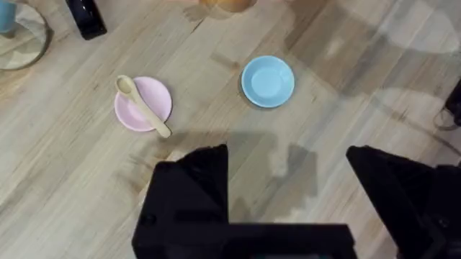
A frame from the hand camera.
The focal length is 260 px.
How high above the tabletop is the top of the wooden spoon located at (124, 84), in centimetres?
It reaches 2.0 cm.
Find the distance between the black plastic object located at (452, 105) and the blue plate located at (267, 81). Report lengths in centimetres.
Roughly 29.3 cm in a straight line.
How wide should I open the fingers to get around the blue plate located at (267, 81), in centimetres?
It's about 7.9 cm across.
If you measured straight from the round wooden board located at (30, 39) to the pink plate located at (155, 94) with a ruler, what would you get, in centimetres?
Somewhere around 19.3 cm.
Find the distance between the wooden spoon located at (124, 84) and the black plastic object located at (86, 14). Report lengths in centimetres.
Just about 10.7 cm.
